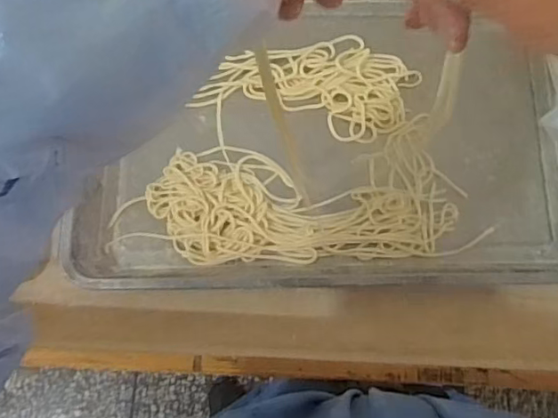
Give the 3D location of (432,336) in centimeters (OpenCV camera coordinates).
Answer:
(16.5, 13.6, 60.3)

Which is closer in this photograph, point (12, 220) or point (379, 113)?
point (12, 220)

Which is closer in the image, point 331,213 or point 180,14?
point 180,14

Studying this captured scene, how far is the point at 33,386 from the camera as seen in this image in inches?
53.07

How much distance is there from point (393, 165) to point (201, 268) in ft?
0.821

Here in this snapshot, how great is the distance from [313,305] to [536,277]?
0.791 feet

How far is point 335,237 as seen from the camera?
633 millimetres

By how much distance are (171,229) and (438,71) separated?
0.376m

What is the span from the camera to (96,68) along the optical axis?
17.3cm

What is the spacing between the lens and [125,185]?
2.162 feet

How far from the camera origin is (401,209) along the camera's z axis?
0.642 metres

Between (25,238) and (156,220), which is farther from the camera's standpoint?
(156,220)

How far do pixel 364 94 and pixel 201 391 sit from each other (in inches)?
36.11

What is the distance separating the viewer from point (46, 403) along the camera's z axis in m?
1.334

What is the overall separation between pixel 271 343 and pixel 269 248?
10.2cm

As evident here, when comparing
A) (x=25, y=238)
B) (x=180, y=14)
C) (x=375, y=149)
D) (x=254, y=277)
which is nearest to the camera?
(x=180, y=14)

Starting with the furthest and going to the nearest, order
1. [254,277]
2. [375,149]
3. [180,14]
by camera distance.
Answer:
1. [375,149]
2. [254,277]
3. [180,14]

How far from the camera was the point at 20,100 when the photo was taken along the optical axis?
167mm

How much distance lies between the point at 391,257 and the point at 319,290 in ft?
0.292

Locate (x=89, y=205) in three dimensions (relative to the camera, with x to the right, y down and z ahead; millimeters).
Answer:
(-210, -5, 638)

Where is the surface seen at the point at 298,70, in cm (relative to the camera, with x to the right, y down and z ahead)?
(2.5, -17.1, 67.9)

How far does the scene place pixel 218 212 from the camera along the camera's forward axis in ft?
2.093

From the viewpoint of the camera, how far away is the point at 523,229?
63.6 centimetres
